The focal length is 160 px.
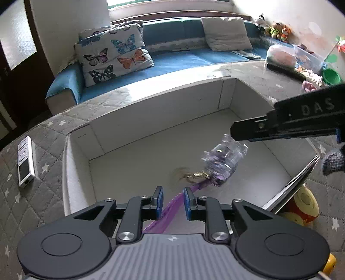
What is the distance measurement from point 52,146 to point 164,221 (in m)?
0.28

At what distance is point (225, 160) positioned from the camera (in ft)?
0.58

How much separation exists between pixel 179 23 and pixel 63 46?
123.1 cm

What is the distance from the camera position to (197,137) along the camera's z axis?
0.25 metres

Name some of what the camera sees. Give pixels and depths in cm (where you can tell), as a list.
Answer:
- blue sofa (177,60): 127.4 cm
- clear bottle (224,161)
- purple ribbon (170,206): 18.0 cm
- yellow-red toy (304,206): 14.1 cm
- grey quilted star-patterned bed cover (43,176): 22.6 cm
- open white box (151,112): 22.1 cm

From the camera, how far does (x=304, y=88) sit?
1.150 ft

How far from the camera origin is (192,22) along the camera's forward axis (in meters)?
1.31

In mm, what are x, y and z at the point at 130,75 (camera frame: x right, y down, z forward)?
(-341, -613, 1142)

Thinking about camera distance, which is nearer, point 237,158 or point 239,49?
point 237,158

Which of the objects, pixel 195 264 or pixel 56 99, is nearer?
pixel 195 264

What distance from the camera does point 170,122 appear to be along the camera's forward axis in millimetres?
253

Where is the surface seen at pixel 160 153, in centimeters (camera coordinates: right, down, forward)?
(-1.9, 0.3, 23.1)

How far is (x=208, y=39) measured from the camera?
1.47 m

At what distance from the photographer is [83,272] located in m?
0.04

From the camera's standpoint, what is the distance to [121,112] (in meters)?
0.20

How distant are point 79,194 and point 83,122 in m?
0.21

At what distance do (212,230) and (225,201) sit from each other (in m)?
0.13

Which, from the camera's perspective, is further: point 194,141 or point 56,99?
point 56,99
